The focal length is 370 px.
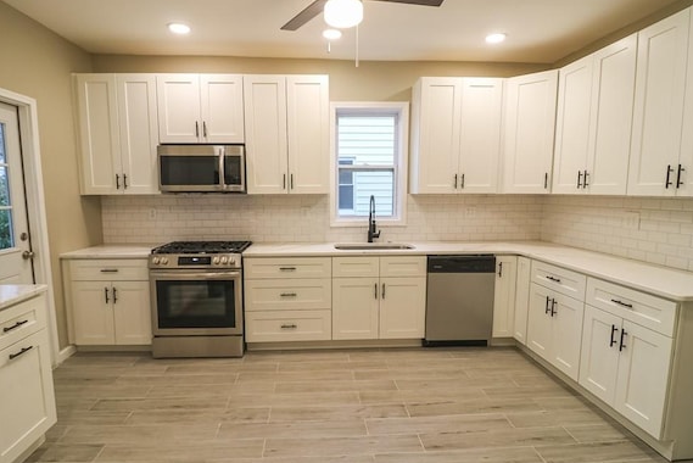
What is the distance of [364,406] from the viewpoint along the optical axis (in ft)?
8.09

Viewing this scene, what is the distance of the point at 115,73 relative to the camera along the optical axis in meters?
3.27

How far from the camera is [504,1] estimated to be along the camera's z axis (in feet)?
8.52

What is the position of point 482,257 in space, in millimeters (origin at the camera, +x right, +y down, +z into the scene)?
(1213, 237, 3352)

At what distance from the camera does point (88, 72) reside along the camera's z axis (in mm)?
3380

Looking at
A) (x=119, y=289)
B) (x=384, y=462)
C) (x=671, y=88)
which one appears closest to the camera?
(x=384, y=462)

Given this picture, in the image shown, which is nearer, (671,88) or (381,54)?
(671,88)

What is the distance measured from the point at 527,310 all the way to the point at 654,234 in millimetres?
1039

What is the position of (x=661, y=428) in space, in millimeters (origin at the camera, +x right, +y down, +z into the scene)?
(1661, 1041, 2003)

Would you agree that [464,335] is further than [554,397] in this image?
Yes

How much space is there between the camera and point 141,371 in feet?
9.48

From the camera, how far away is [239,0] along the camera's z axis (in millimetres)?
2504

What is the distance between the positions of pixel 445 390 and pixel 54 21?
158 inches

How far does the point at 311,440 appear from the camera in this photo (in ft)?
6.94

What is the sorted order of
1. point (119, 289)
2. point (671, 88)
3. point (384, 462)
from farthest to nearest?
point (119, 289)
point (671, 88)
point (384, 462)

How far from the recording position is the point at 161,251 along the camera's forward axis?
308 centimetres

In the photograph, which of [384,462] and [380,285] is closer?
[384,462]

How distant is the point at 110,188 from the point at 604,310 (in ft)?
13.2

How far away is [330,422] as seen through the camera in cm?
229

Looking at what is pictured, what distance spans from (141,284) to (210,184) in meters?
1.05

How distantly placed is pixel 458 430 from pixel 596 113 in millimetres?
2492

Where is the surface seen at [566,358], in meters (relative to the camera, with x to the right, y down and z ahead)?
(1.60, 0.93, 2.73)

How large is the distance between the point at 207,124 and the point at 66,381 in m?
2.37
